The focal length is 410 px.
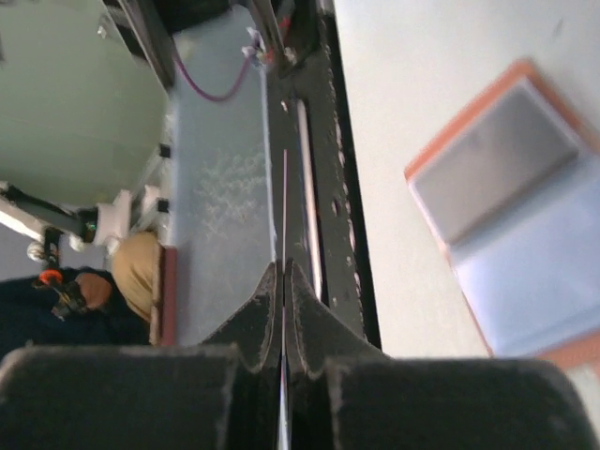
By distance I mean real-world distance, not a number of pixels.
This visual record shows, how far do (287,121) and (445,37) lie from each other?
0.20m

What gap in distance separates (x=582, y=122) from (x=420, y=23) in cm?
15.5

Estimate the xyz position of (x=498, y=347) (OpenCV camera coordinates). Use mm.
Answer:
(109, 67, 224)

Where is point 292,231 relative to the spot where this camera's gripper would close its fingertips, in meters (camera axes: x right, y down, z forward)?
(-0.002, -0.011, 0.266)

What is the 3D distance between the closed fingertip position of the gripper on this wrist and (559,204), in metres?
0.15

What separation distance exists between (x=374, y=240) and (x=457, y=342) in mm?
101

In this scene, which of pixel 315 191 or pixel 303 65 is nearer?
pixel 315 191

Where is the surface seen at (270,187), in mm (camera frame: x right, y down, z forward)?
(-34, -44, 464)

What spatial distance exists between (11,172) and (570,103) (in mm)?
2097

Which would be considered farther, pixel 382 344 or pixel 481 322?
pixel 382 344

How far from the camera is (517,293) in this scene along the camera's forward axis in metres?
0.22

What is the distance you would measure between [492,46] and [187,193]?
55.3 centimetres

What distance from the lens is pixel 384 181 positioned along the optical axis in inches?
12.78

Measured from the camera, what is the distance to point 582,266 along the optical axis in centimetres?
19.7

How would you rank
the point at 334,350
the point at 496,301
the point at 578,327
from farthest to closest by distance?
the point at 496,301 > the point at 578,327 > the point at 334,350

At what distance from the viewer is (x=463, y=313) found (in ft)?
0.83

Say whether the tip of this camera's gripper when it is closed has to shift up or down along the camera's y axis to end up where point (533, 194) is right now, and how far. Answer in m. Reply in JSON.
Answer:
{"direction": "up", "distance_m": 0.033}

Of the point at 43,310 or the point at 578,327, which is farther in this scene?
the point at 43,310

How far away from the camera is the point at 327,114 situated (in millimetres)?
398

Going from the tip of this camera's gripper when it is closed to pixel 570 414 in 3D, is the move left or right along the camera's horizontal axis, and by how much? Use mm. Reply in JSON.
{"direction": "right", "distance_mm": 26}

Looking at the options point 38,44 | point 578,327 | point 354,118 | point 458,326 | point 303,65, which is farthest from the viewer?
point 38,44

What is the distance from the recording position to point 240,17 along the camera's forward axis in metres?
0.62

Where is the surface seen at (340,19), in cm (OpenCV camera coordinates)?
(4.0, -20.5, 40.2)

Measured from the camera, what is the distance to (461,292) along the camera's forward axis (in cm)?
25.6

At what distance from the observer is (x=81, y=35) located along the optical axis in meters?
1.36

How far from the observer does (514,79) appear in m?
0.24

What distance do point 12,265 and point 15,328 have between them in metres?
0.87
